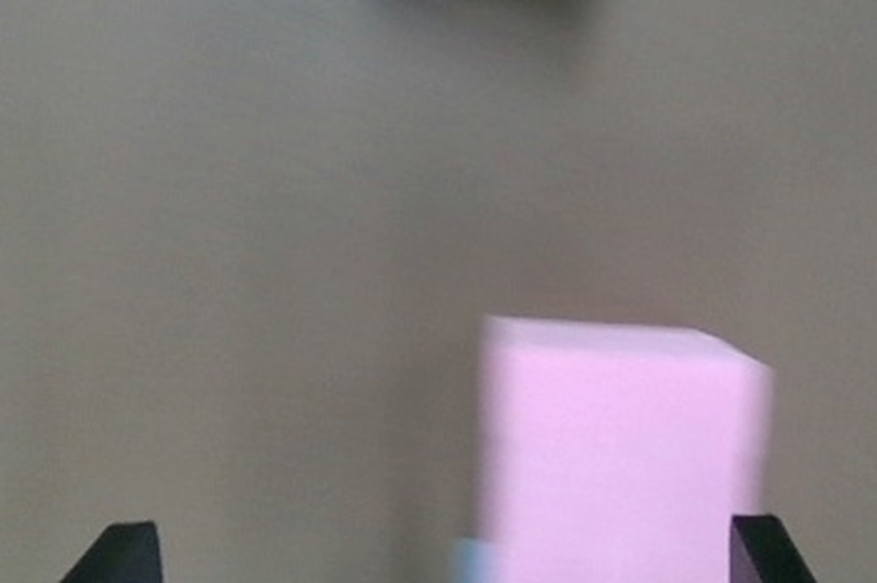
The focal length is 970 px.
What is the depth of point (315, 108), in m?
0.273
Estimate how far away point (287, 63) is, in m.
0.273
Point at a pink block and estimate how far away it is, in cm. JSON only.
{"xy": [629, 429], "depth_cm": 20.8}
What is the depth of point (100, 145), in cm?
27.2
